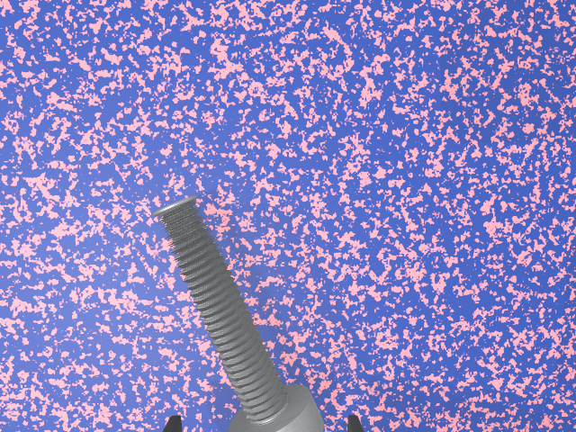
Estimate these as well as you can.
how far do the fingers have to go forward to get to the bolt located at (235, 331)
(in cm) 0.7cm from the fingertips.
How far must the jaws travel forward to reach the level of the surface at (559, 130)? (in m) 0.046m along the approach axis.
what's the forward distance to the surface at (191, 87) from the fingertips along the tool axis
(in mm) It's 42mm.
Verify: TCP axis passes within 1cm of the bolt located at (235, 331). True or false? False.
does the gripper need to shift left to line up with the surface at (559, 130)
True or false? False.
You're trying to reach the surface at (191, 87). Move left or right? Going by the photo, left.
